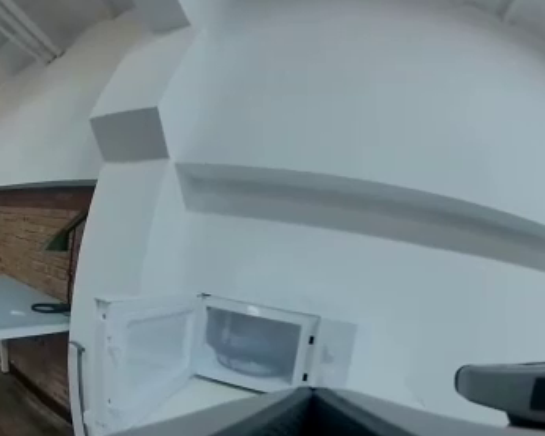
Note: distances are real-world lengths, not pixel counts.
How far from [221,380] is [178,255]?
0.591m

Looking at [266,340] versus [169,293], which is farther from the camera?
[169,293]

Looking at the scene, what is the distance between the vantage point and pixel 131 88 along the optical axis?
36.35 inches

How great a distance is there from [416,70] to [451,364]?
1.280 metres

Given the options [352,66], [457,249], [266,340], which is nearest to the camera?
[266,340]

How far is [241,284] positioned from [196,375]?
15.93 inches

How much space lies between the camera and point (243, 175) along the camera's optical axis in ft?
3.245

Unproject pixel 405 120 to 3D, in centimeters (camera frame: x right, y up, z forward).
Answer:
(49.0, 39.9, 82.3)

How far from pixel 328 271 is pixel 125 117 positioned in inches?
39.70

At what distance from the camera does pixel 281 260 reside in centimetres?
92.7

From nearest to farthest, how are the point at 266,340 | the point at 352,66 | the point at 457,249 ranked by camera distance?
the point at 266,340, the point at 457,249, the point at 352,66

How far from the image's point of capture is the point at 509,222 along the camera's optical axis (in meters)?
0.708

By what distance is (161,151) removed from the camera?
94.9 cm

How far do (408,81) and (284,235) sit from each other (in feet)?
2.771

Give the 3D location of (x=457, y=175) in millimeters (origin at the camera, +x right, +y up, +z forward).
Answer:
(661, 189, 723)

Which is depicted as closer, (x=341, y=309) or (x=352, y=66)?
(x=341, y=309)

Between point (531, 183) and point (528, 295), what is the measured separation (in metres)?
0.513

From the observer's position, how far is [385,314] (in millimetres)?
781

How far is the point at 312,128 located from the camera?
0.886 m

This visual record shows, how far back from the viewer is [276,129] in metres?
0.914

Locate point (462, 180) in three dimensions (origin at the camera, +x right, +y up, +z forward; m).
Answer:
(0.678, 0.173, 0.714)

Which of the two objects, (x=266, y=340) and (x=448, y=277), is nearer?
(x=266, y=340)

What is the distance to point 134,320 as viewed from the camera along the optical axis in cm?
36.8
